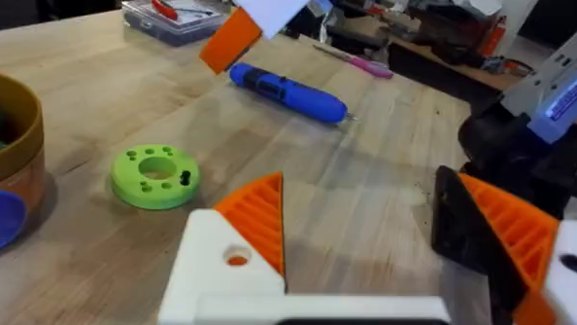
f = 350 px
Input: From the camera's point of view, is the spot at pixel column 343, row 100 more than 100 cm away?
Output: No.
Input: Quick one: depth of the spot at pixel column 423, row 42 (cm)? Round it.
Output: 189 cm.
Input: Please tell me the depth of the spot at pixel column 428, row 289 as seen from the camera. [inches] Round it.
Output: 15 in.
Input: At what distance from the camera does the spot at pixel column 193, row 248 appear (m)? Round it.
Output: 0.11 m.
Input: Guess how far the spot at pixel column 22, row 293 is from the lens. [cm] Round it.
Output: 26 cm.
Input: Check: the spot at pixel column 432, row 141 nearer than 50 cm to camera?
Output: No.
